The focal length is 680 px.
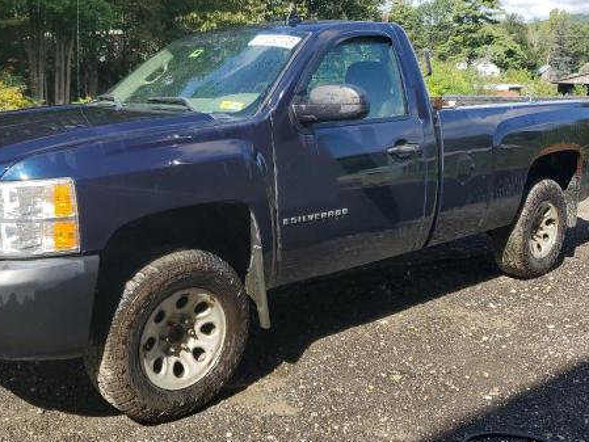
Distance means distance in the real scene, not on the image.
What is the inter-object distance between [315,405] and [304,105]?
161cm

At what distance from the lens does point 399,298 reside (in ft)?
17.9

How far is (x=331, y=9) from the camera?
25.7m

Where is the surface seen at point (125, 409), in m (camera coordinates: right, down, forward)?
(-0.81, 0.91, 3.20)

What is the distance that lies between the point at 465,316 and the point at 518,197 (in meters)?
1.14

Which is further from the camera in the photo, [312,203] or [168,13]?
[168,13]

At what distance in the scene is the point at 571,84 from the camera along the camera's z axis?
5547 centimetres

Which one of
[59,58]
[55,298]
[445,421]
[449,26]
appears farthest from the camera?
[449,26]

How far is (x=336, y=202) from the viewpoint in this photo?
3.90 meters

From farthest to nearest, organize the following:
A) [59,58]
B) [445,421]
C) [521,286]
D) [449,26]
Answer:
[449,26] > [59,58] > [521,286] > [445,421]

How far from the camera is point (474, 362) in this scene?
4233 mm

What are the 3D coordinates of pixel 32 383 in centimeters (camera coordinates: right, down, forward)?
(-149, 92, 376)

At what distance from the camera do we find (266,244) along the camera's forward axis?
11.8ft

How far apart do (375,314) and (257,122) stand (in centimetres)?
212

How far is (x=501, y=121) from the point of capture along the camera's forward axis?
16.8 feet

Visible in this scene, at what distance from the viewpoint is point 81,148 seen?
2.92m

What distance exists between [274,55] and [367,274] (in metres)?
2.64

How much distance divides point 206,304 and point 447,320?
2.17 metres

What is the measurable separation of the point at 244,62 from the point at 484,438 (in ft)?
7.94

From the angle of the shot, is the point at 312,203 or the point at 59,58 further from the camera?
the point at 59,58

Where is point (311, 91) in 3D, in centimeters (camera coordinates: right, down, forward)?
(9, -71, 375)

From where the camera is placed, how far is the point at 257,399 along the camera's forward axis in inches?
144

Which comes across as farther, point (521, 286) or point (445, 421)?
point (521, 286)
